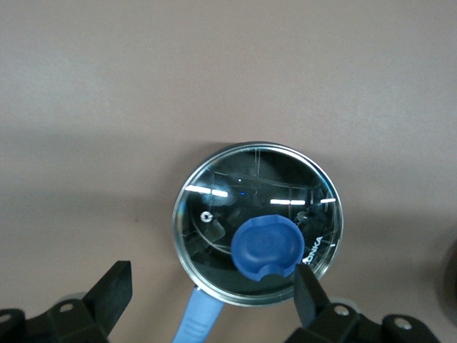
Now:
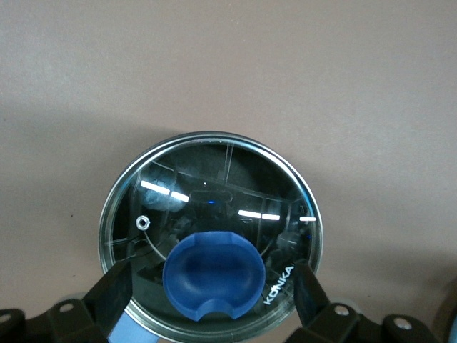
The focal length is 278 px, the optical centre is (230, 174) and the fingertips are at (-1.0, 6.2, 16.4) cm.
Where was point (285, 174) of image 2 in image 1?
[307, 167]
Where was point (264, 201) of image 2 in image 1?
[290, 190]
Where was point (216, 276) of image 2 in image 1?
[269, 247]
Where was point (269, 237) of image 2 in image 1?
[299, 217]
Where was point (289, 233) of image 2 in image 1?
[315, 212]
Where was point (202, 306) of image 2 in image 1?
[261, 271]
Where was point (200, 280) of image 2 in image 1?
[257, 252]
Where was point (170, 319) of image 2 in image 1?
[231, 288]
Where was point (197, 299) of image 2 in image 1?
[257, 266]
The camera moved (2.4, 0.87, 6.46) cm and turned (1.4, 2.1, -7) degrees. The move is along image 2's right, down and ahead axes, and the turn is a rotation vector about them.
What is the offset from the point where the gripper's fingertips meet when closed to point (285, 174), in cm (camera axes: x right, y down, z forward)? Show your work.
Match in image 1: (307, 167)
Lens distortion: small
With the camera's turn undone = (307, 167) rotated by (-1.4, -2.1, 7) degrees = (296, 183)
Disparity in x = 296 − 285 = 11 px
Pixels from centre = 296 − 230 = 66 px
Depth = (focal length × move right − pixels from centre × move ahead) / disparity = (278 × 2.4 − 66 × 6.46) / 11 = (667.2 − 426.36) / 11 = 240.84 / 11 = 21.9 cm
Right of the camera = (x − centre x) × depth / focal length = (285 − 230) × 21.9 / 278 = 4.3 cm
Down from the camera = (y − centre y) × depth / focal length = (174 − 174) × 21.9 / 278 = 0.0 cm
From the fingertips = (right, down, depth) − fingertips = (4.3, 0.0, 21.9) − (-1.0, 6.2, 16.4) = (5.3, -6.2, 5.5) cm
If I closed now, would that point be between the fingertips? no
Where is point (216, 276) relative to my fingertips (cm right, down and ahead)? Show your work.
Match in image 1: (269, 247)
Lens distortion: small
With the camera's turn undone = (269, 247) rotated by (-1.4, -2.1, 7) degrees = (249, 258)
Disparity in x = 249 − 216 = 33 px
Pixels from centre = 249 − 230 = 19 px
Depth = (focal length × move right − pixels from centre × move ahead) / disparity = (278 × 2.4 − 19 × 6.46) / 33 = (667.2 − 122.74) / 33 = 544.46 / 33 = 16.5 cm
Right of the camera = (x − centre x) × depth / focal length = (216 − 230) × 16.5 / 278 = -0.8 cm
Down from the camera = (y − centre y) × depth / focal length = (276 − 174) × 16.5 / 278 = 6.1 cm
From the fingertips = (right, down, depth) − fingertips = (-0.8, 6.1, 16.5) − (-1.0, 6.2, 16.4) = (0.2, -0.1, 0.1) cm
If I closed now, would that point be between the fingertips? yes
